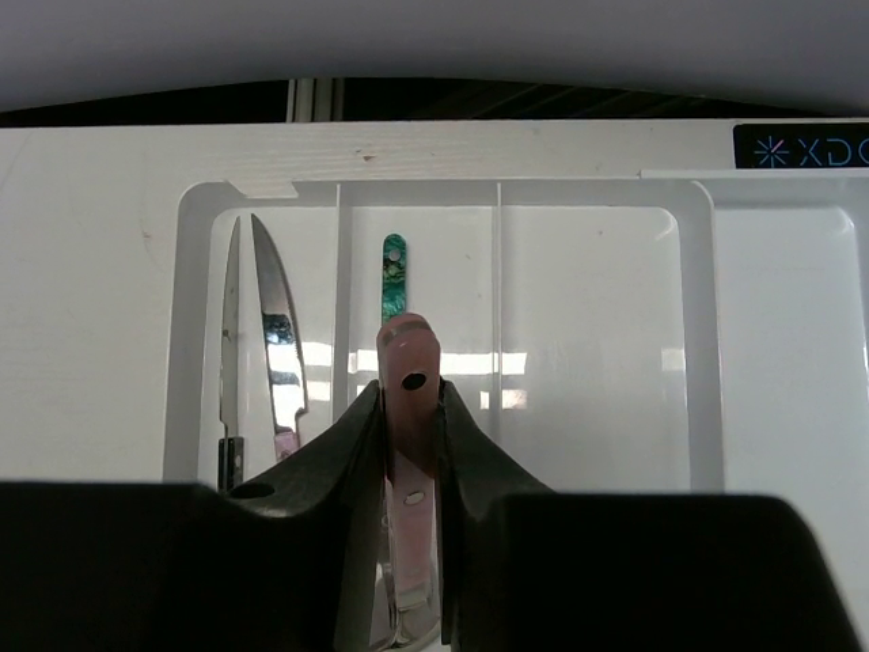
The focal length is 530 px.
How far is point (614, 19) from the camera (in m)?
0.25
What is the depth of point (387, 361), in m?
0.12
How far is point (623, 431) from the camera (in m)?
0.28
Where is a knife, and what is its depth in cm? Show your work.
Position in the image: (288, 390)
Edges: (263, 338), (297, 334)
Size in the image = √((297 − 263)² + (338 − 334)²) = 34 px
Actual size ≈ 1.8 cm
Depth = focal length × actual size / size in the image = 530 × 1.8 / 34 = 28.1 cm
